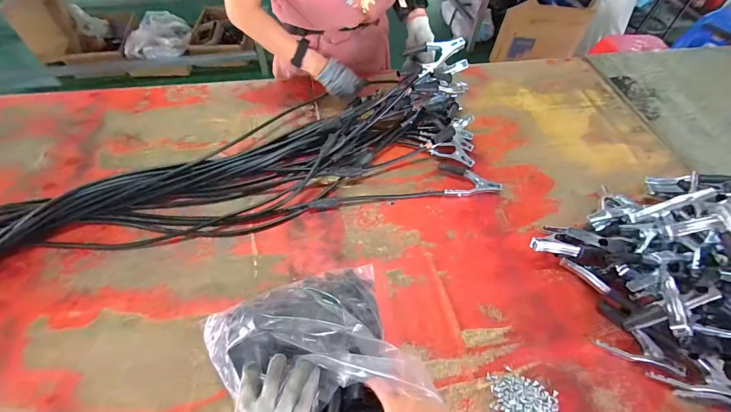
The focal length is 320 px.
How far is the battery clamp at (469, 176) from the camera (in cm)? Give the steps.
Opposite edges: (438, 165), (502, 189)
Physical size ≈ 16.0 cm
Size in pixels = sqrt((502 - 438)^2 + (189 - 165)^2) = 68 px
Depth = focal length * physical size / size in pixels = 320 * 16.0 / 68 = 75.3 cm
